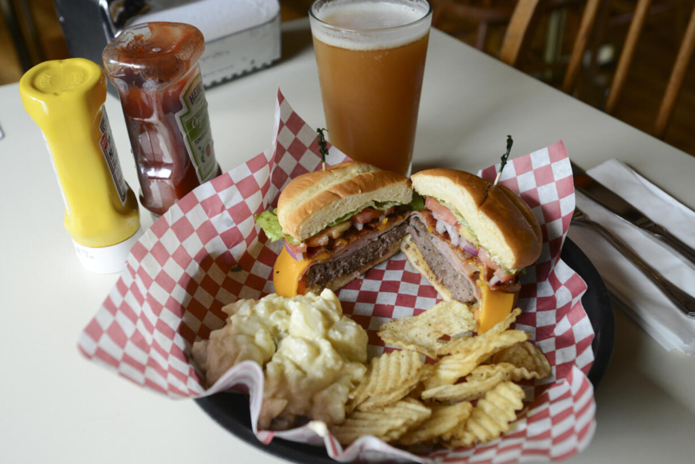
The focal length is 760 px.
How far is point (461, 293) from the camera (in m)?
0.540
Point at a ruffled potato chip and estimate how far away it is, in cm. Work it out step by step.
Pixel: (471, 357)
Endpoints: (425, 383), (520, 330)
Span in the image = √((520 − 425)² + (383 − 330)²) = 109 px
Actual span ≈ 6.4 cm
Depth = focal length × actual span ÷ span in the image = 760 × 6.4 ÷ 109 = 44.6 cm
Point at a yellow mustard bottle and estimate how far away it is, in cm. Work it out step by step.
Pixel: (84, 160)
Endpoints: (55, 60), (117, 270)
Span in the image = √((117 − 55)² + (270 − 60)²) = 219 px
Actual span ≈ 13.6 cm
Depth = focal length × actual span ÷ span in the image = 760 × 13.6 ÷ 219 = 47.2 cm
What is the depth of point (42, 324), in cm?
48.8
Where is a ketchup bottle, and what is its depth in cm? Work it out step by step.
Pixel: (164, 108)
Endpoints: (150, 22), (177, 200)
Span in the image = √((177 − 150)² + (200 − 22)²) = 180 px
Actual span ≈ 11.8 cm
Depth = focal length × actual span ÷ span in the image = 760 × 11.8 ÷ 180 = 49.8 cm
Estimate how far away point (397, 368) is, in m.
0.448
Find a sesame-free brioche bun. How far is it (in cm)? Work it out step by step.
Pixel: (335, 196)
Endpoints: (277, 212), (405, 177)
Span in the image = √((405 − 277)² + (212 − 177)²) = 133 px
Actual span ≈ 9.1 cm
Depth = focal length × actual span ÷ span in the image = 760 × 9.1 ÷ 133 = 52.0 cm
